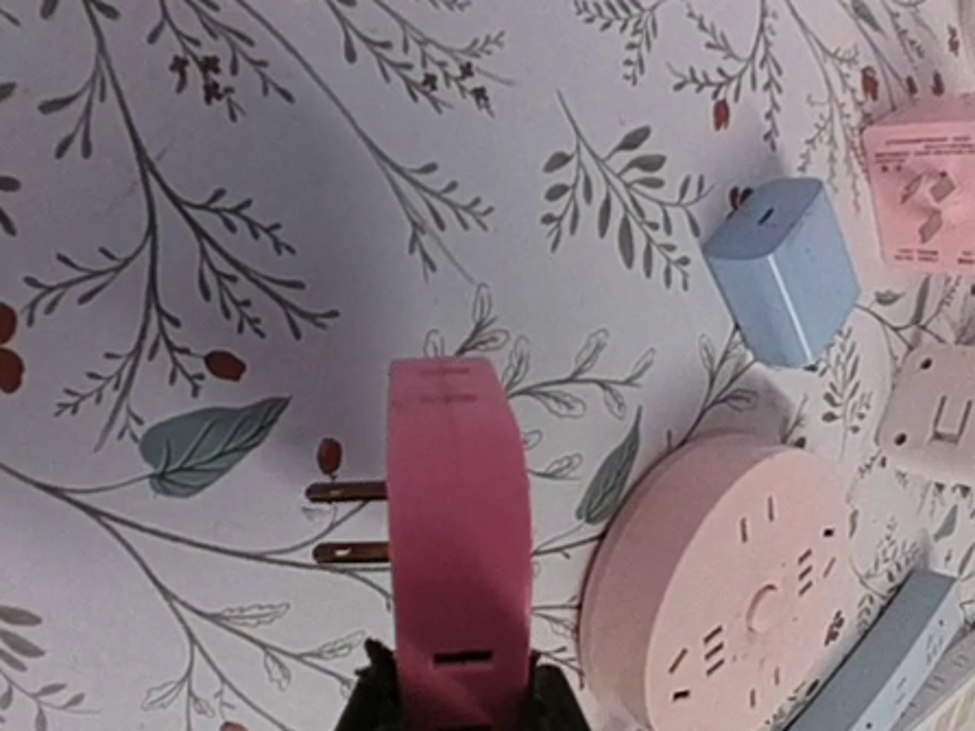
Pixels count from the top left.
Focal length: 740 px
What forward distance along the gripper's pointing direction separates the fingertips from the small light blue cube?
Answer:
0.118 m
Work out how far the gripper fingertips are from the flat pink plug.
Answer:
0.031 m
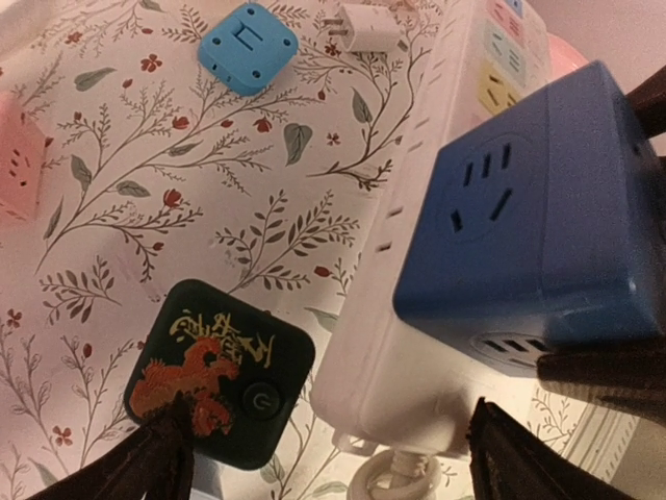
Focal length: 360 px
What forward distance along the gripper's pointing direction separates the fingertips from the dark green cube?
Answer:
0.015 m
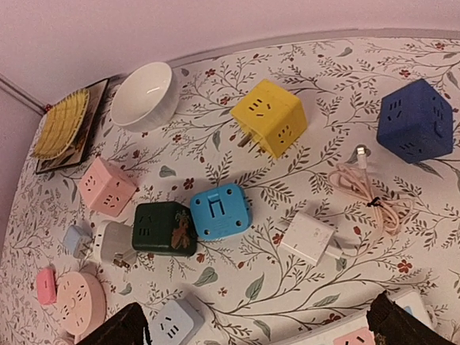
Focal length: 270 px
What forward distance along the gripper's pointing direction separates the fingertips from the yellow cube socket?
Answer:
0.215 m
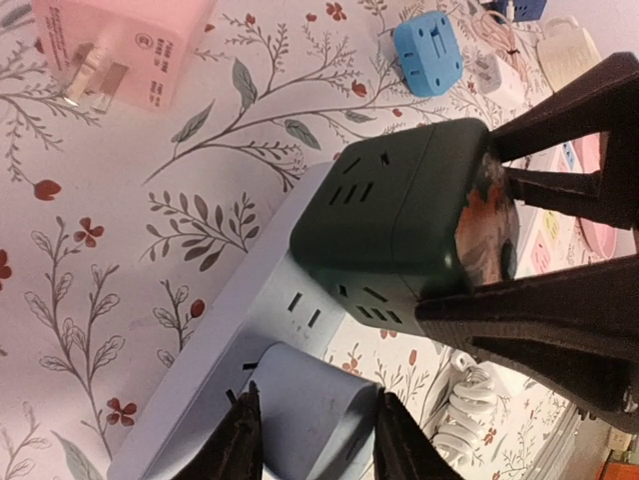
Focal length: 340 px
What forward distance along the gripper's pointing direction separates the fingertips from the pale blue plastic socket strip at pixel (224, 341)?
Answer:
0.019 m
